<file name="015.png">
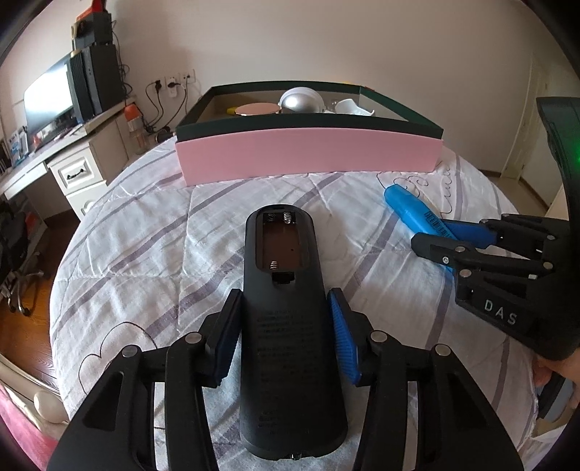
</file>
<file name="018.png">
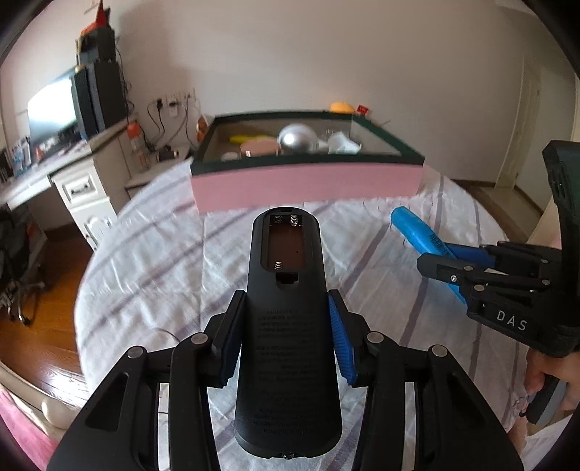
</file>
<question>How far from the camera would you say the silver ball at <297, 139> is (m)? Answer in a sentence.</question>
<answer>The distance from the camera to the silver ball at <297, 139> is 0.243 m.</answer>
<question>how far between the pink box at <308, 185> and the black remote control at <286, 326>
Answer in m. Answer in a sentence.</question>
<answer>The distance from the pink box at <308, 185> to the black remote control at <286, 326> is 0.170 m.</answer>
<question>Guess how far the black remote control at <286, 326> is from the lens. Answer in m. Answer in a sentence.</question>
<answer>From the viewpoint of this photo, the black remote control at <286, 326> is 0.094 m away.</answer>
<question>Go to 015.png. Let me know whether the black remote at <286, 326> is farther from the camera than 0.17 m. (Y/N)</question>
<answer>N</answer>
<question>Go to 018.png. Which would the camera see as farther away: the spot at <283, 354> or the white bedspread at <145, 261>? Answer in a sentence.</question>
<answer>Ranking the spot at <283, 354> and the white bedspread at <145, 261> by depth, the farther comes out as the white bedspread at <145, 261>.</answer>
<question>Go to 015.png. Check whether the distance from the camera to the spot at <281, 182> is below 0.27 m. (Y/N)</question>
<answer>Y</answer>
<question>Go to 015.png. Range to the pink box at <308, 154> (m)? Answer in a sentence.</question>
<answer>The image puts the pink box at <308, 154> at a depth of 0.191 m.</answer>
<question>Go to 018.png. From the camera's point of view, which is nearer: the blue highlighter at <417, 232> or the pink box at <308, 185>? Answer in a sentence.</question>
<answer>Looking at the blue highlighter at <417, 232> and the pink box at <308, 185>, the camera sits closer to the blue highlighter.</answer>
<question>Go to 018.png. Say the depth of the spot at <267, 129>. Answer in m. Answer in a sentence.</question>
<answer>The estimated depth of the spot at <267, 129> from the camera is 0.391 m.</answer>
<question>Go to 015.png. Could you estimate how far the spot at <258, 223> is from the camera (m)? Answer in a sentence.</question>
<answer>The spot at <258, 223> sits 0.138 m from the camera.</answer>
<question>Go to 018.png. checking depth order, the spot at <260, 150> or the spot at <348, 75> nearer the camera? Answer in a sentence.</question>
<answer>For the spot at <260, 150> versus the spot at <348, 75>, closer to the camera is the spot at <260, 150>.</answer>
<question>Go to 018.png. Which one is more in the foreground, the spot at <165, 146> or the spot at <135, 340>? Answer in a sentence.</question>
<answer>When the spot at <165, 146> and the spot at <135, 340> are compared by distance to the camera, the closer is the spot at <135, 340>.</answer>
